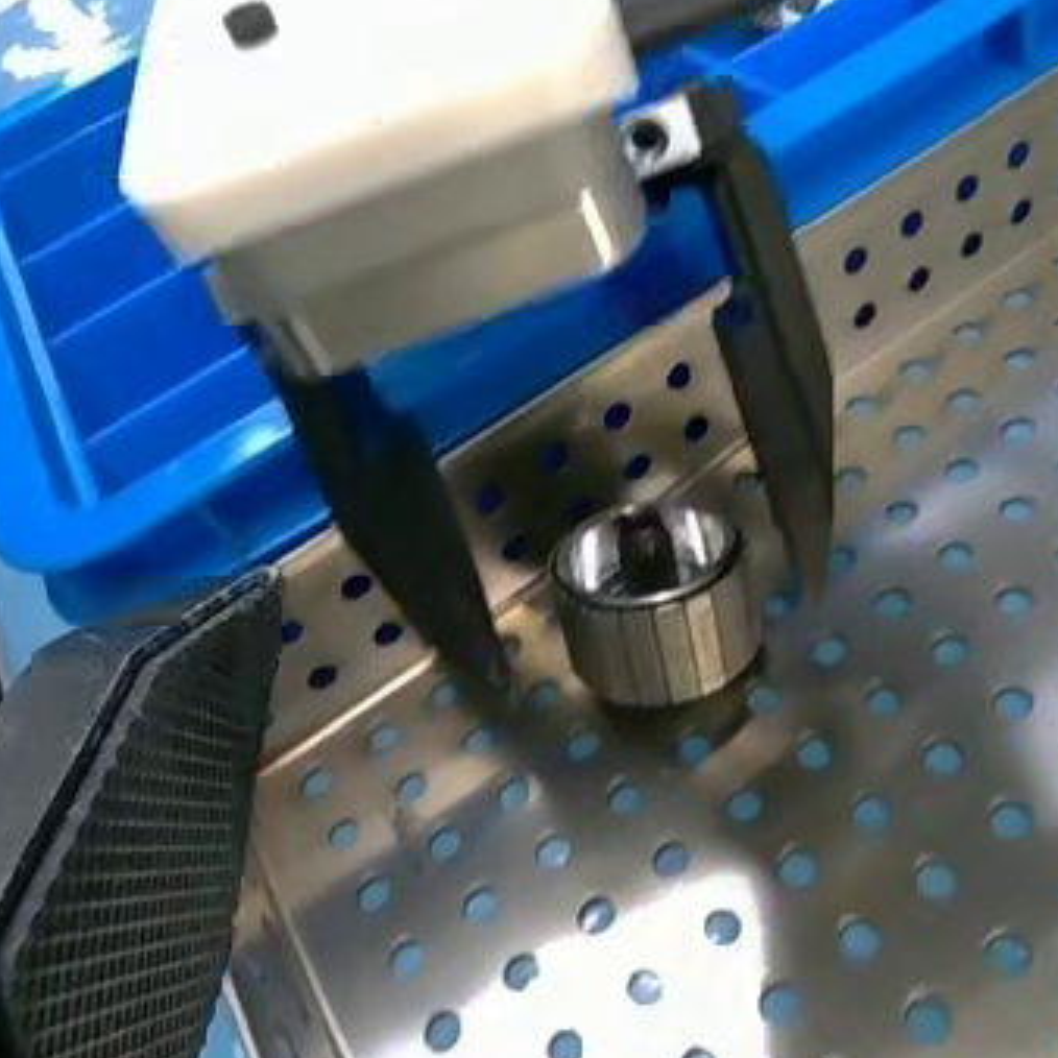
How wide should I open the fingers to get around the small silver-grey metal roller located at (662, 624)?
about 3.2 cm
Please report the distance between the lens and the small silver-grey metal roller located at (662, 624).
about 20.3 cm
